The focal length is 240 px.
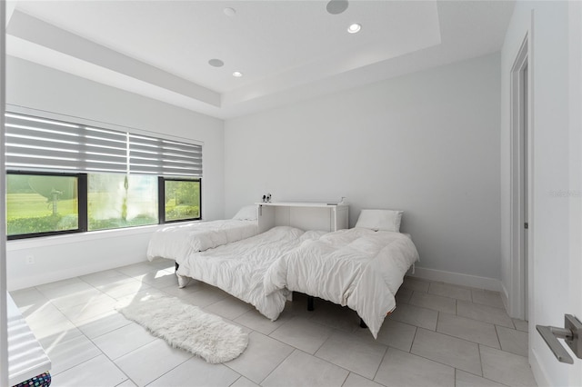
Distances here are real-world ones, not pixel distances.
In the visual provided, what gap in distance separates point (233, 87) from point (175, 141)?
142 cm

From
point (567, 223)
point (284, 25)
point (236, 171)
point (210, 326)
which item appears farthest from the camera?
point (236, 171)

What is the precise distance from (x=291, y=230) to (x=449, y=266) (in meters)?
2.08

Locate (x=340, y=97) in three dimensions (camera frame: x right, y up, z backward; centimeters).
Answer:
(76, 147, -371)

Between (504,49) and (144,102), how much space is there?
4798 millimetres

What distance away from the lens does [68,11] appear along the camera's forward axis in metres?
2.39

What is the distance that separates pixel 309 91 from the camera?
372cm

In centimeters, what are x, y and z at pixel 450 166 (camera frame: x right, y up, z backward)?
(193, 32, -294)

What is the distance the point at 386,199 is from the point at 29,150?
4.52 meters

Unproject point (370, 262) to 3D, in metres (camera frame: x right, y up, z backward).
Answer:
(0.60, -0.52, -1.84)

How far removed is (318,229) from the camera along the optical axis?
381 cm

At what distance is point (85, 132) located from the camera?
3371 millimetres

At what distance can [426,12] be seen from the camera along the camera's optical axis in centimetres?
237

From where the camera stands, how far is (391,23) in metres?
2.54

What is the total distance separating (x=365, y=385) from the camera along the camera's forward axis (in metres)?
1.42

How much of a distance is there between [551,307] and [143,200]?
4808 mm

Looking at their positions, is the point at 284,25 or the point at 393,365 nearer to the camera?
the point at 393,365

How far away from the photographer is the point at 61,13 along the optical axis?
7.93 ft

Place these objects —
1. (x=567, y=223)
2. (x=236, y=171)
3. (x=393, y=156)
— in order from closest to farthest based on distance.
(x=567, y=223)
(x=393, y=156)
(x=236, y=171)

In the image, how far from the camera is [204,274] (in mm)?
2607

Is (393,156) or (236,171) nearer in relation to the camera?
(393,156)

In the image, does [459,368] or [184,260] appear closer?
[459,368]

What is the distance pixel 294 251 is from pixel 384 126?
225cm
